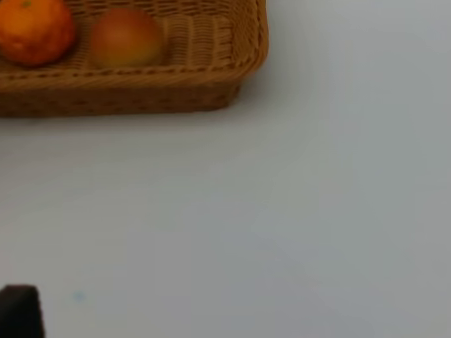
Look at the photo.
Operator: From the jaws, how far left or right is the peach-like fruit? In millimetres, please. Return JSON. Count right as positive.
Robot: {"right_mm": -111}
Operator: In the direction the fingers point, how far is the peach-like fruit ahead of the jaws? In millimetres, please. Return JSON.
Robot: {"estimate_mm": 412}
Operator: Could you work out how far sideways the hand must move to line up with the tan basket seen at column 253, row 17? In millimetres, please. Return JSON. Positive means right.
Robot: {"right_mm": -3}
Operator: Let me know the depth of the tan basket. In millimetres, please. Return JSON.
Robot: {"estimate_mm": 520}
